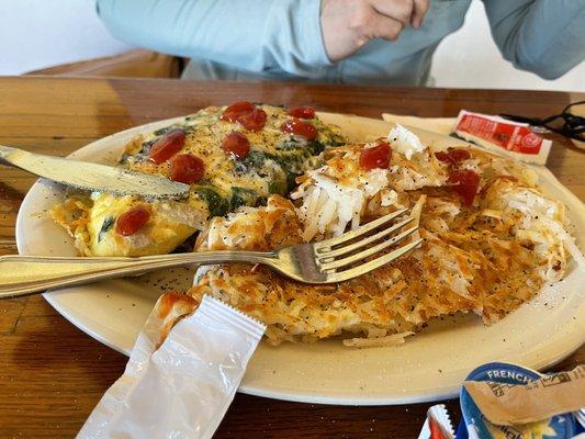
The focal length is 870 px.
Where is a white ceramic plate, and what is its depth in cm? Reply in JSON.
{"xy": [328, 360], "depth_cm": 41.2}
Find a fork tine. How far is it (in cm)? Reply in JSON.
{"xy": [368, 251], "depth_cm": 45.9}
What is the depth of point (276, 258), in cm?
44.6
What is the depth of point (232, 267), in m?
0.443
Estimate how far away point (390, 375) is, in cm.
40.4
